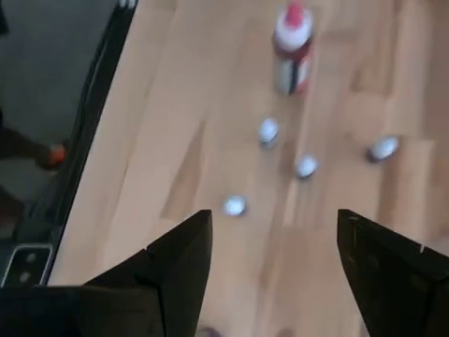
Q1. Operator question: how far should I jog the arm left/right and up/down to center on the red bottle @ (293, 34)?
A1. right by 0.024 meters and up by 0.071 meters

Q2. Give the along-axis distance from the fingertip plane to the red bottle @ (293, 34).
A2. 0.166 meters

